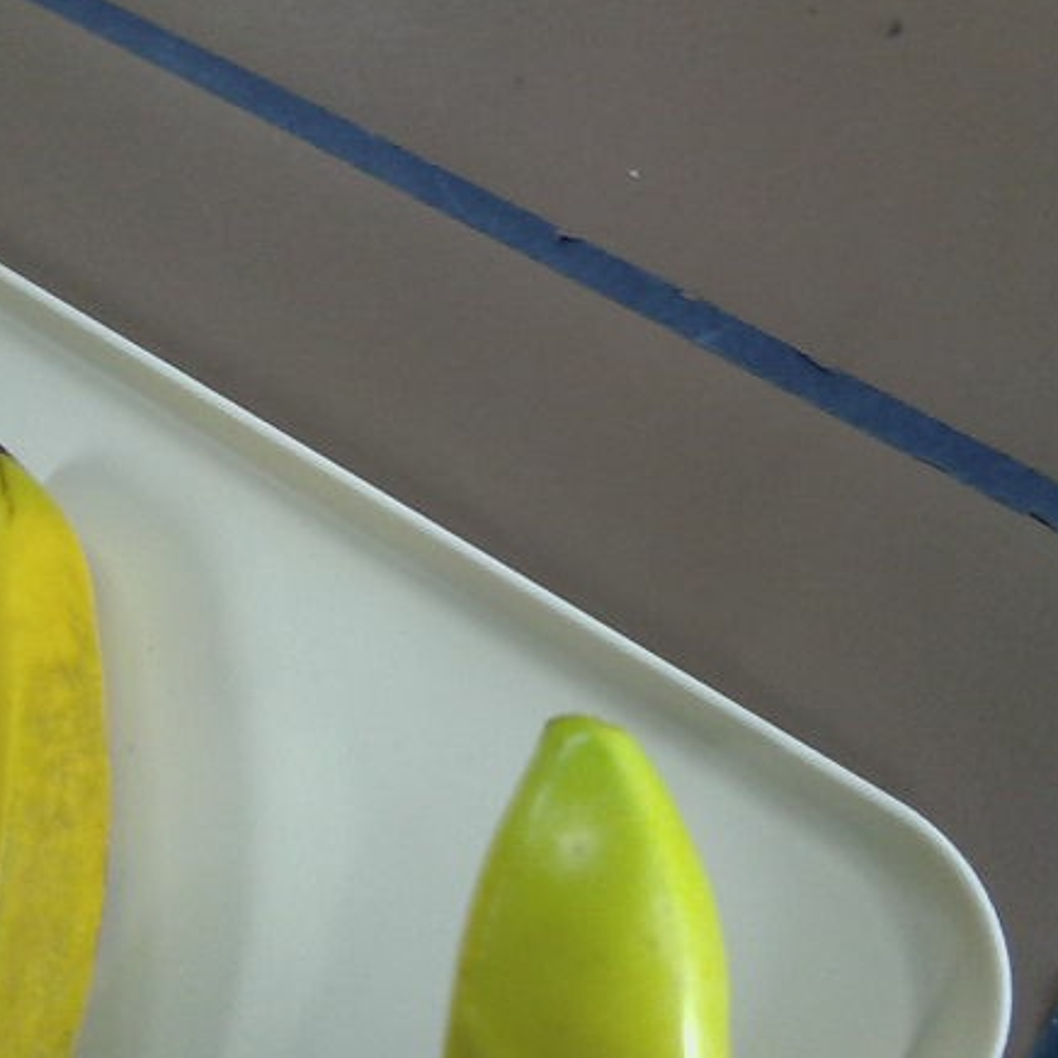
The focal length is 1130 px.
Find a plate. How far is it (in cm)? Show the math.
Pixel: (336, 678)
Edge pixels: (78, 1053), (404, 507)
Size in pixels = sqrt((404 - 78)^2 + (1053 - 507)^2) = 636 px
True size: about 13.1 cm
Depth = focal length * true size / size in pixels = 1130 * 13.1 / 636 = 23.3 cm
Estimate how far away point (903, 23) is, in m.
0.261
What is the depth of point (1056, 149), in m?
0.249
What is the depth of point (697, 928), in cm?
13.0
